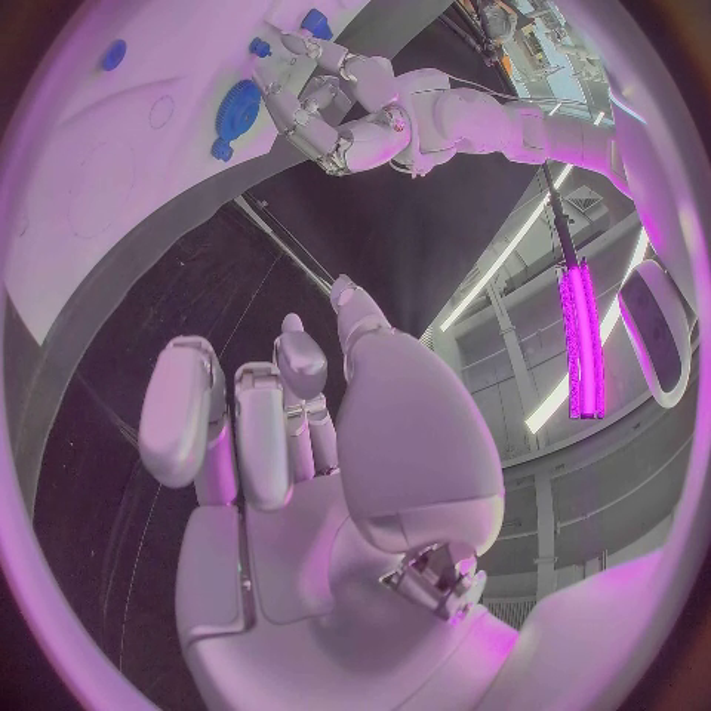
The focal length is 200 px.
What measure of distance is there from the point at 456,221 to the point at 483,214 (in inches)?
8.89

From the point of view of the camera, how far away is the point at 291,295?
88.1 centimetres

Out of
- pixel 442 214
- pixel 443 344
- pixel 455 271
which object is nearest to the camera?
pixel 442 214

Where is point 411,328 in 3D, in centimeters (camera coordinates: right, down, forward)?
(48.4, -16.9, 150.6)

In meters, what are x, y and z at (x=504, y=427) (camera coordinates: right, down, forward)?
(1.985, 0.740, 2.035)

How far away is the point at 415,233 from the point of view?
1.113m

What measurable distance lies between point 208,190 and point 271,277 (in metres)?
0.652

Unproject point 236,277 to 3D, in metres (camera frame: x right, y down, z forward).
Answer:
(-0.465, -0.256, 0.726)

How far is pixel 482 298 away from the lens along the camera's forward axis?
242.9cm

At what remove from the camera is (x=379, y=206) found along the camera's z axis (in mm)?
1006

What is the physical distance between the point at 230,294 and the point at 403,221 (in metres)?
0.985

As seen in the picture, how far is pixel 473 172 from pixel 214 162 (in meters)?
1.383

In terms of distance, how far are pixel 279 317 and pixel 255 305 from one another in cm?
11.1

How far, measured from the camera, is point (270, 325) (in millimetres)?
815

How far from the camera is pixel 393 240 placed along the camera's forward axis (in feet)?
3.704

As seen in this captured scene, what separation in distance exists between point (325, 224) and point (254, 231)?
412mm

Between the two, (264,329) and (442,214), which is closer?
(264,329)

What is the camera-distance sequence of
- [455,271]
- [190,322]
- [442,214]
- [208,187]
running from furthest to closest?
[455,271], [442,214], [190,322], [208,187]

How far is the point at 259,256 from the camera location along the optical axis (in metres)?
0.794

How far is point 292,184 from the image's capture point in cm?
88.5

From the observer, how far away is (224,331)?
27.31 inches

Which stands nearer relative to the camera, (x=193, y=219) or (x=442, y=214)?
(x=193, y=219)

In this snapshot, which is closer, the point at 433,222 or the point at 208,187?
the point at 208,187
